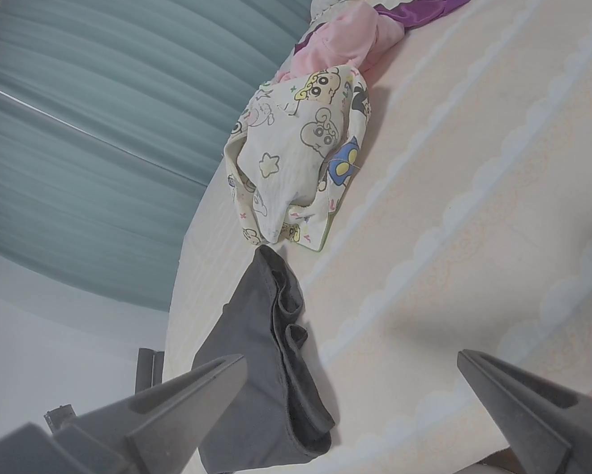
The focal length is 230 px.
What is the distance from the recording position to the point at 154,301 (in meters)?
2.40

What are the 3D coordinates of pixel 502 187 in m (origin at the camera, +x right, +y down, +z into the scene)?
(0.114, -0.029, 0.096)

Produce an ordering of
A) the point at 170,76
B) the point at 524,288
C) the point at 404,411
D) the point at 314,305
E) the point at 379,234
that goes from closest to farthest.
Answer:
the point at 524,288 < the point at 404,411 < the point at 379,234 < the point at 314,305 < the point at 170,76

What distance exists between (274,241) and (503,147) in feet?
0.77

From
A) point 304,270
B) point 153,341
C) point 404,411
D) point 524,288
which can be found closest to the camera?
point 524,288

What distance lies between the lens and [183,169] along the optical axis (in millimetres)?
1650

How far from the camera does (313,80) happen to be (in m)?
0.20

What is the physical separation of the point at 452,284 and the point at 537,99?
13.6 centimetres

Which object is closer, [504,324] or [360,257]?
[504,324]

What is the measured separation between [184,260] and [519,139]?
1290 mm

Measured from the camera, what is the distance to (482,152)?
112mm

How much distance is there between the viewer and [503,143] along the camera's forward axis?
100 mm

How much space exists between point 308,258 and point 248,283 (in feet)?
0.32

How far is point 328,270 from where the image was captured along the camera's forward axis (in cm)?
20.6

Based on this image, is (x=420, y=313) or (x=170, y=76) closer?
(x=420, y=313)

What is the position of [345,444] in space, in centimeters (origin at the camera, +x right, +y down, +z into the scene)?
(2.8, 14.6, 12.7)

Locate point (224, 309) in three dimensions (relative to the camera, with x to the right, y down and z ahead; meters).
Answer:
(-0.114, 0.110, 0.355)

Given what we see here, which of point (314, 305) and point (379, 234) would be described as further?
point (314, 305)

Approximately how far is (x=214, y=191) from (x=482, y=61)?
1055mm

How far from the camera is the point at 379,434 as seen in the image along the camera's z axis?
0.365 feet

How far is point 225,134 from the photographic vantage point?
156.3cm

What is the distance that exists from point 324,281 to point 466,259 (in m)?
0.12

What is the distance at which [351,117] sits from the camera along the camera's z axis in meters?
0.20
